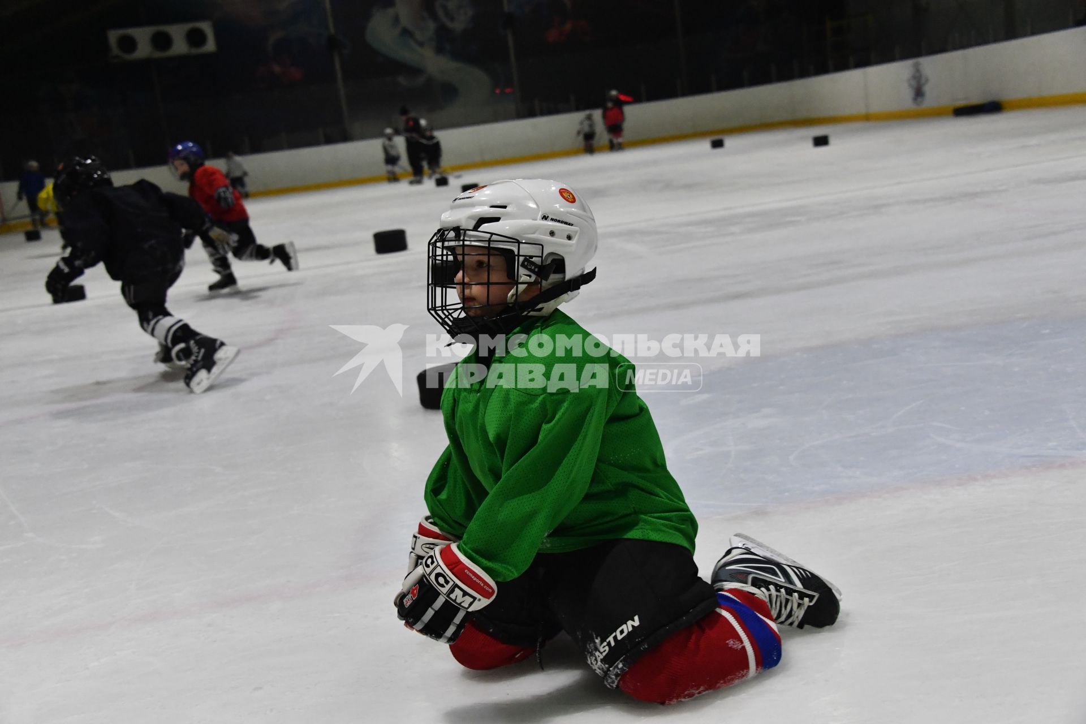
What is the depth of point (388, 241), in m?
7.496
